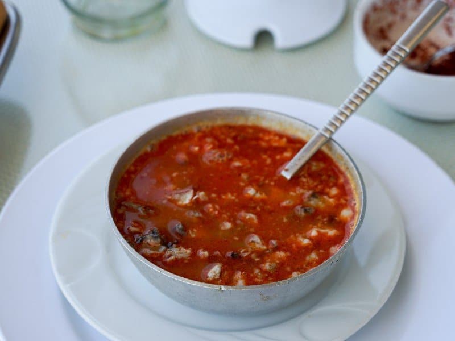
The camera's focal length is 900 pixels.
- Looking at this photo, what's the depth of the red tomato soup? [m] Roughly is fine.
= 0.51
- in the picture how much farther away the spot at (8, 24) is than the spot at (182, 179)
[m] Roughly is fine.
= 0.14
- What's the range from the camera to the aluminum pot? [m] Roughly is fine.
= 0.45
